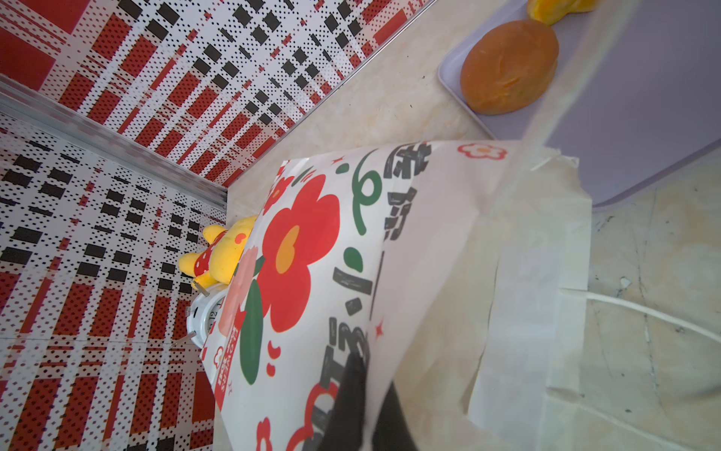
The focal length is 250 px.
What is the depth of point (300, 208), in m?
0.16
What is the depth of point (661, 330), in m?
0.17
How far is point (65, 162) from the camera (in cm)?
41.7
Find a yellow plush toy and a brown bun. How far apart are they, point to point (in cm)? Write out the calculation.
Yellow plush toy: pixel (211, 267), depth ≈ 34.5 cm
Brown bun: pixel (509, 66), depth ≈ 24.8 cm
Difference in the image plane ≈ 40.4 cm
Depth difference = 34.5 - 24.8 = 9.7 cm
Total distance = √(difference in the image plane² + depth difference²) = √(40.4² + 9.7²) = 41.5 cm
